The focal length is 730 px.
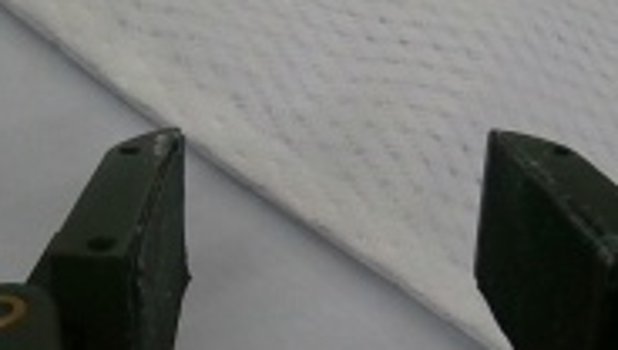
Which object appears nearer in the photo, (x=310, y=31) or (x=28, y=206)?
(x=28, y=206)

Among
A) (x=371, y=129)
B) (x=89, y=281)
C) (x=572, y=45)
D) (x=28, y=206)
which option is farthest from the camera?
(x=572, y=45)

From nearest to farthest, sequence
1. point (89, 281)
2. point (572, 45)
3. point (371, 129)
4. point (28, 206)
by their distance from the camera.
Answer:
point (89, 281) → point (28, 206) → point (371, 129) → point (572, 45)

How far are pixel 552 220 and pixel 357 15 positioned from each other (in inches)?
3.66

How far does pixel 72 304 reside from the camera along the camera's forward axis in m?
0.07

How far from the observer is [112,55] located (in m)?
0.15

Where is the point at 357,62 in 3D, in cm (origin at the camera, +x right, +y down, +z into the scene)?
(1.0, -2.5, 16.3)

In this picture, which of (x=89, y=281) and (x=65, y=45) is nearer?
(x=89, y=281)

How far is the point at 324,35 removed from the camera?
0.536 ft

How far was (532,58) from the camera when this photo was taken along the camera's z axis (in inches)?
6.99

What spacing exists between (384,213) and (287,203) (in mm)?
21

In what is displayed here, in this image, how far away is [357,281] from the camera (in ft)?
0.47

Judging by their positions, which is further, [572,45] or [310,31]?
[572,45]

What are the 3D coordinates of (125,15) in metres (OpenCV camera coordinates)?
(-0.038, -0.033, 0.151)

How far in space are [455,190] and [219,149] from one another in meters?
0.05

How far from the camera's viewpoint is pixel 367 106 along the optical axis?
159 mm

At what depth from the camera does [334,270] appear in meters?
0.14

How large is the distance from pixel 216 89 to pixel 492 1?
7.5 cm

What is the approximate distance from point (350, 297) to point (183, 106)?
5.0cm

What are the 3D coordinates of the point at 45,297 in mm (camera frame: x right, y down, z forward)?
(-26, 12, 71)

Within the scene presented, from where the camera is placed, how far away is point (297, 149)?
0.15 m

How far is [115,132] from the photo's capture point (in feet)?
0.46
